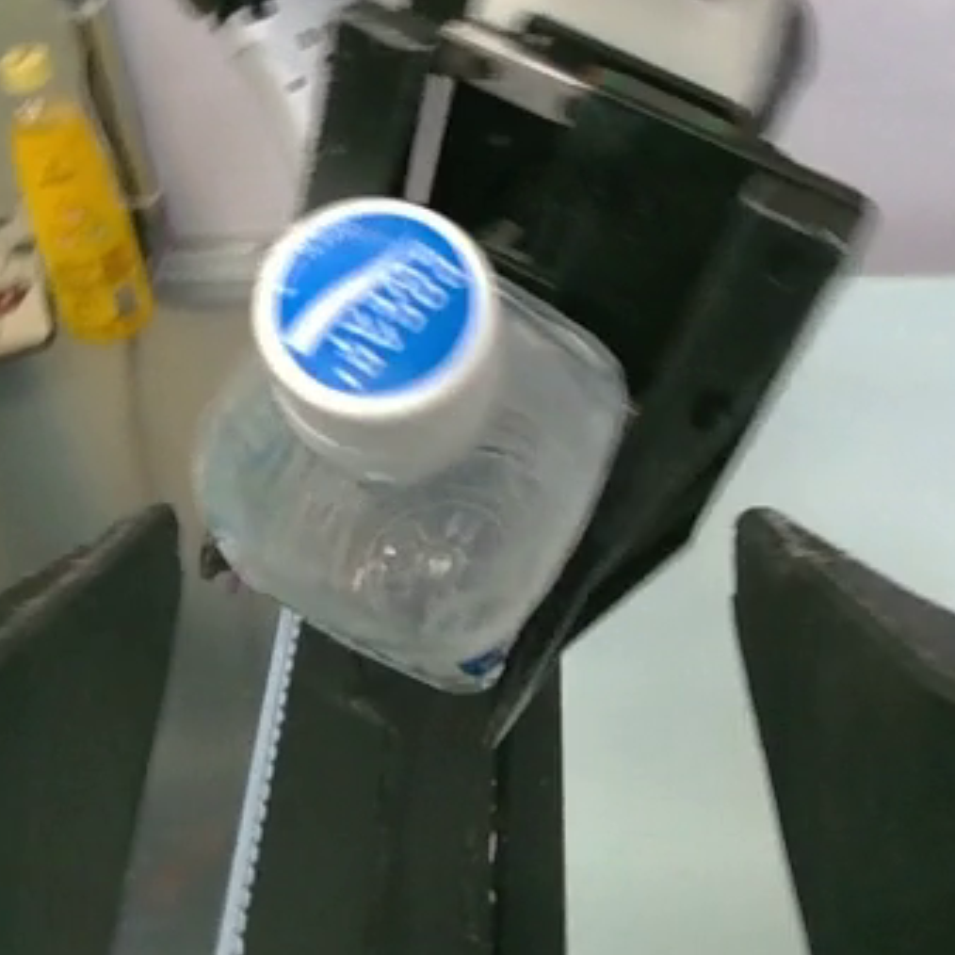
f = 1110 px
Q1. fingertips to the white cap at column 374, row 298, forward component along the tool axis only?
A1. 1.2 centimetres

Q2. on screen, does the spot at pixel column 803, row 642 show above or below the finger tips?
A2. below

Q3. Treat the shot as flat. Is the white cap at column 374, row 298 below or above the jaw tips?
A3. above

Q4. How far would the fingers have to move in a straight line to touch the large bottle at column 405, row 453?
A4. 1.3 centimetres

